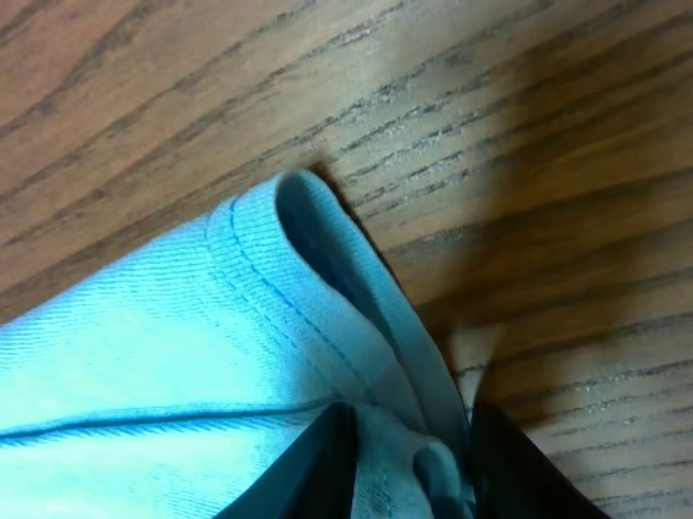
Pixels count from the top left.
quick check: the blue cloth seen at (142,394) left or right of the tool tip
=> Left.
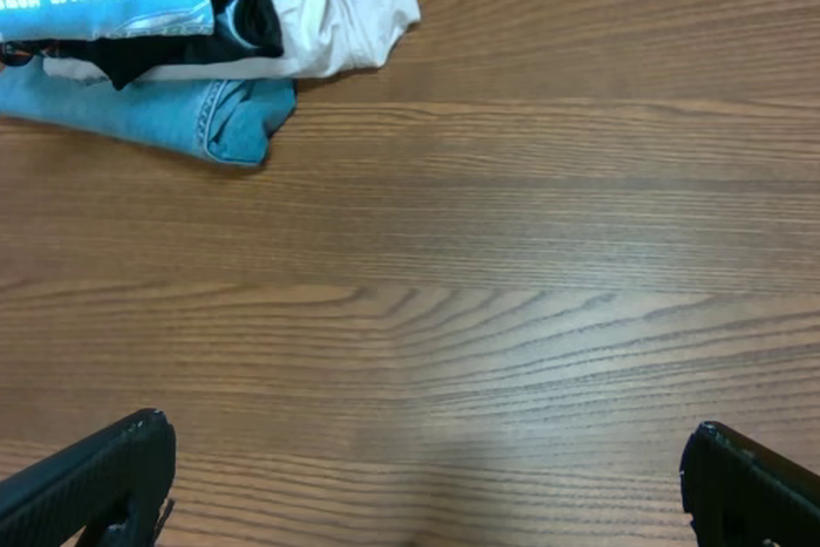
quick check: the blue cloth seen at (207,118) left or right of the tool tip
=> Left.
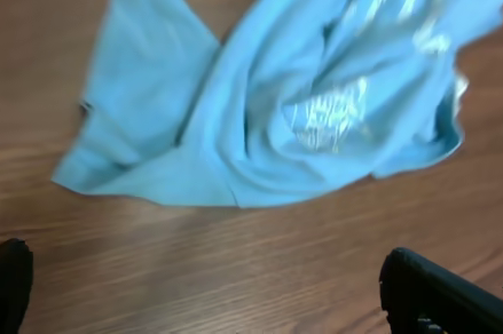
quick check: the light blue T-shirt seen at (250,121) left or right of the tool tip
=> Right.
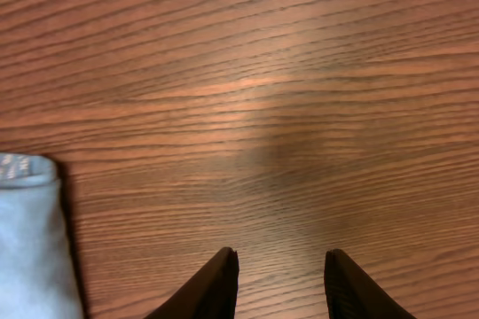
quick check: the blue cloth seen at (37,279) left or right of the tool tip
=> Left.
